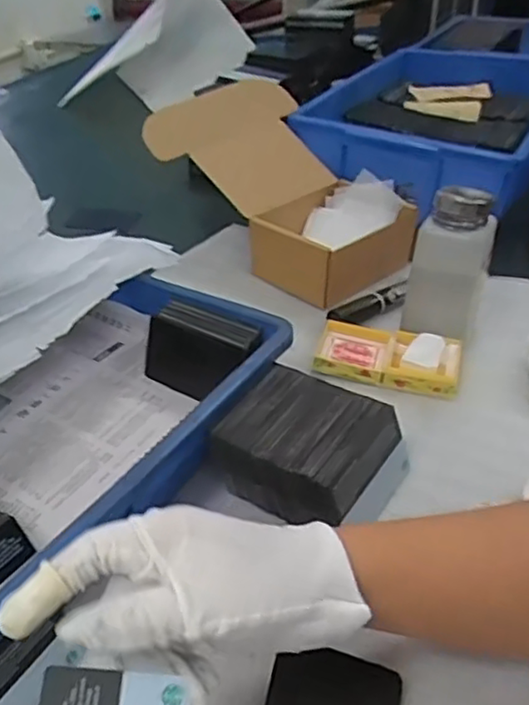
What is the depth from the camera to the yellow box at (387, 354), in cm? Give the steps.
Opposite edges: (317, 346), (460, 370)
Actual size across the line of sight ≈ 11.6 cm
Size in the image = √((460 - 317)² + (370 - 346)²) = 145 px
Focal length ≈ 660 px
Distance from the camera = focal length × actual size / size in the image = 660 × 11.6 / 145 = 52.8 cm
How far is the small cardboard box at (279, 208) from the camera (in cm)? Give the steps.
Opposite edges: (182, 101), (382, 281)
Actual size across the line of sight ≈ 27.2 cm
Size in the image = √((382 - 182)² + (281 - 101)²) = 269 px
Distance from the camera = focal length × actual size / size in the image = 660 × 27.2 / 269 = 66.7 cm
